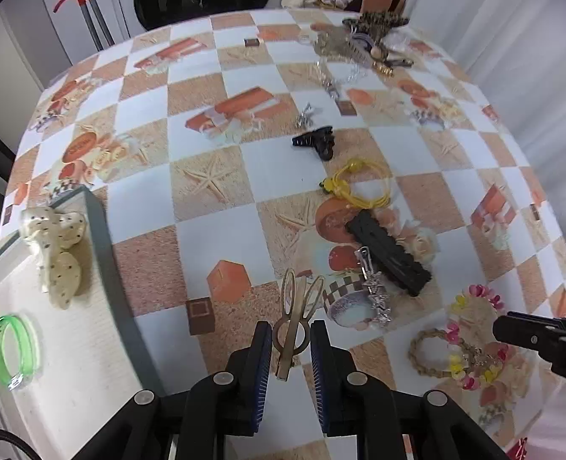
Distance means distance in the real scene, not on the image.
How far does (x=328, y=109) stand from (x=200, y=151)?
0.452ft

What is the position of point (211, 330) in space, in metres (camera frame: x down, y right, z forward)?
(0.070, -0.051, 0.170)

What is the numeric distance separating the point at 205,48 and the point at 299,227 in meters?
0.294

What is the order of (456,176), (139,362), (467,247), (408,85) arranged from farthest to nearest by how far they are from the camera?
(408,85)
(456,176)
(467,247)
(139,362)

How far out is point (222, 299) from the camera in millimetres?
179

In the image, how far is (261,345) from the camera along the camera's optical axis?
0.094m

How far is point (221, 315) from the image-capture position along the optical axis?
0.174 m

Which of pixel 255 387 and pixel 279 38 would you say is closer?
pixel 255 387

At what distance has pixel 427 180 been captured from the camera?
0.768 ft

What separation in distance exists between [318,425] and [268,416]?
0.125 feet

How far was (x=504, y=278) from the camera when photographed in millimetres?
202

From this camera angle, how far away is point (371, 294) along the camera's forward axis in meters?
0.183

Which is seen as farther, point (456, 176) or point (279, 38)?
point (279, 38)

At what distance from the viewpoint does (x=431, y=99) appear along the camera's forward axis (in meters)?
0.291

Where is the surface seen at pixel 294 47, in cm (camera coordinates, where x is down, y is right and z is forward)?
(-25.9, 1.4, 30.1)

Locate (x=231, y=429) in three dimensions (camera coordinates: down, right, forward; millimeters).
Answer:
(59, -16, 60)

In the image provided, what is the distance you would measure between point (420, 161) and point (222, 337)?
9.88 inches

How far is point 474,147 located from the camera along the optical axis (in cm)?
26.8

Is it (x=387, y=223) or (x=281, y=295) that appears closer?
(x=281, y=295)

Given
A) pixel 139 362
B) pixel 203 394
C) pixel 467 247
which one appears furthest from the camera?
pixel 467 247

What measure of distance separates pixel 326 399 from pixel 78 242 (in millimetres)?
230

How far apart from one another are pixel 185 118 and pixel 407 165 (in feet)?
0.750

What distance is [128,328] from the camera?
14.9 cm
